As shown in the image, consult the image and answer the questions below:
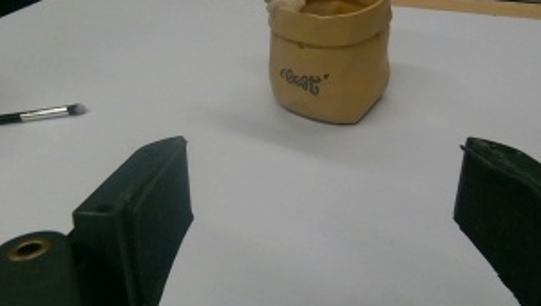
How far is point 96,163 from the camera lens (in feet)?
0.90

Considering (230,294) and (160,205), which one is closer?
(160,205)

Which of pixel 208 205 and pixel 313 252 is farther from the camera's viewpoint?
pixel 208 205

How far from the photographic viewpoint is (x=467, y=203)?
0.09m

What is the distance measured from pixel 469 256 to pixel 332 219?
0.220 ft

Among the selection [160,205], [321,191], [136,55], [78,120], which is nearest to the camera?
[160,205]

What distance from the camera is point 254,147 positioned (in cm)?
26.2

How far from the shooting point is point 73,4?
0.55 meters

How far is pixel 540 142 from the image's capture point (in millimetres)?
226

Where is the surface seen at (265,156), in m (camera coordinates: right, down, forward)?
(-0.003, 0.002, 0.253)

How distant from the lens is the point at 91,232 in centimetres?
6.6

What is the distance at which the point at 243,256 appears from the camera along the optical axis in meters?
0.20

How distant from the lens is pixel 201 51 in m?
0.39

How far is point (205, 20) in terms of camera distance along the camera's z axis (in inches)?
17.60

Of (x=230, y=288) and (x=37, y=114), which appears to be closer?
(x=230, y=288)

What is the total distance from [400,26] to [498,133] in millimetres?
173

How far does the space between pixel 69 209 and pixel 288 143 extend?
0.457ft

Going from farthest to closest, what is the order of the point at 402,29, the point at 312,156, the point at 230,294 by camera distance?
the point at 402,29 > the point at 312,156 > the point at 230,294

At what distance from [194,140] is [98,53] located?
20.9 cm

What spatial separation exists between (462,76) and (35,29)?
1.601ft

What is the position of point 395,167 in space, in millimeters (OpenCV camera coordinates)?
(73, 8, 228)

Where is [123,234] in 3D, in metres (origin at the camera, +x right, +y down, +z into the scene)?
(-0.024, 0.014, 0.067)

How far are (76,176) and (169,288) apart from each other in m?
0.12
